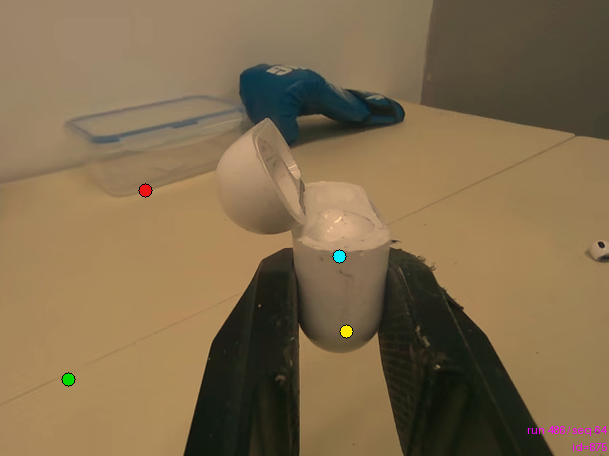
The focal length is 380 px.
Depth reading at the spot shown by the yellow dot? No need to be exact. Approximately 0.08 m.
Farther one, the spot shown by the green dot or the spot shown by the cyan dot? The spot shown by the green dot, it's more distant.
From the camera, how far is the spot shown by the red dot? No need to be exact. Around 0.45 m.
